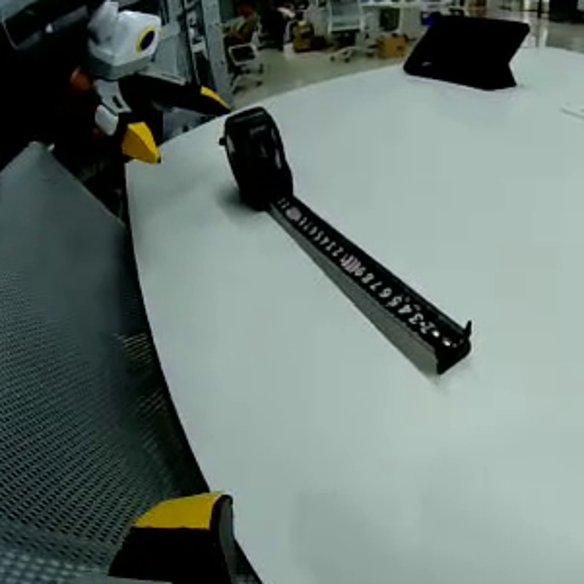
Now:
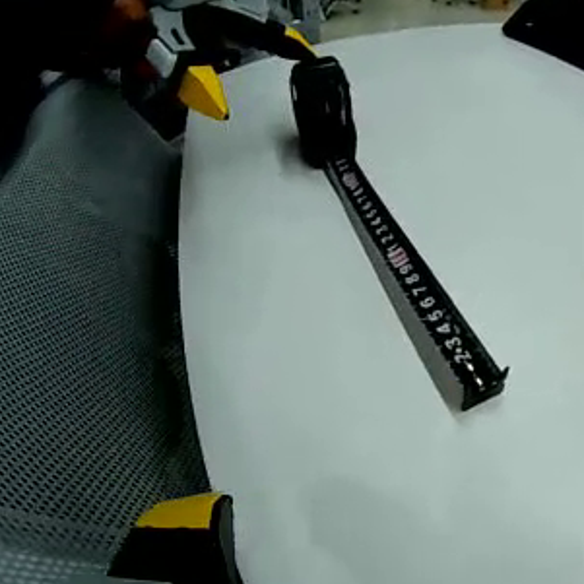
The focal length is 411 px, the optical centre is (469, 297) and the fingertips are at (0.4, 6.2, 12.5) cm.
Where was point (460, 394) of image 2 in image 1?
[433, 359]
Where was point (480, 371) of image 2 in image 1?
[446, 334]
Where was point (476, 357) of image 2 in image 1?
[439, 325]
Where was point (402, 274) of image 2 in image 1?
[358, 276]
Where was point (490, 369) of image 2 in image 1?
[454, 330]
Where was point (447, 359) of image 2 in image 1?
[414, 333]
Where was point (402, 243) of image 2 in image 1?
[353, 252]
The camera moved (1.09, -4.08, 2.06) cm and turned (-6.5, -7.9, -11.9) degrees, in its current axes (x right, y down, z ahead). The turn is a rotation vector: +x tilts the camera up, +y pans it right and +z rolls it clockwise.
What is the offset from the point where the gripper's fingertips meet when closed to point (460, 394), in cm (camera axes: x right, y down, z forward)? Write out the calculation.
Same point in image 1: (433, 359)
Lens distortion: small
With the camera's turn undone = (433, 359) rotated by (6.5, 7.9, 11.9) degrees = (482, 309)
Parallax in y = 309 − 394 = -85 px
Pixels from centre = 309 − 297 = 12 px
Depth = (focal length × move down − pixels from centre × move ahead) ÷ parallax = (411 × (-4.08) − 12 × 2.06) ÷ (-85) = (-1676.88 − 24.72) ÷ (-85) = -1701.6 ÷ (-85) = 20.0 cm
Right of the camera = (x − centre x) × depth ÷ focal length = (460 − 469) × 20.0 ÷ 411 = -0.4 cm
Down from the camera = (y − centre y) × depth ÷ focal length = (394 − 297) × 20.0 ÷ 411 = 4.7 cm
From the fingertips = (right, down, depth) − fingertips = (-0.4, 4.7, 20.0) − (0.4, 6.2, 12.5) = (-0.8, -1.5, 7.5) cm
Between the fingers? no
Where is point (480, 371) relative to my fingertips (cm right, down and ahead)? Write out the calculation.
Same point in image 1: (446, 334)
Lens distortion: small
With the camera's turn undone = (446, 334) rotated by (6.5, 7.9, 11.9) degrees = (500, 288)
Parallax in y = 288 − 371 = -83 px
Pixels from centre = 288 − 297 = -9 px
Depth = (focal length × move down − pixels from centre × move ahead) ÷ parallax = (411 × (-4.08) − (-9) × 2.06) ÷ (-83) = (-1676.88 − (-18.54)) ÷ (-83) = -1658.34 ÷ (-83) = 20.0 cm
Right of the camera = (x − centre x) × depth ÷ focal length = (480 − 469) × 20.0 ÷ 411 = 0.5 cm
Down from the camera = (y − centre y) × depth ÷ focal length = (371 − 297) × 20.0 ÷ 411 = 3.6 cm
From the fingertips = (right, down, depth) − fingertips = (0.5, 3.6, 20.0) − (0.4, 6.2, 12.5) = (0.1, -2.6, 7.5) cm
Between the fingers? no
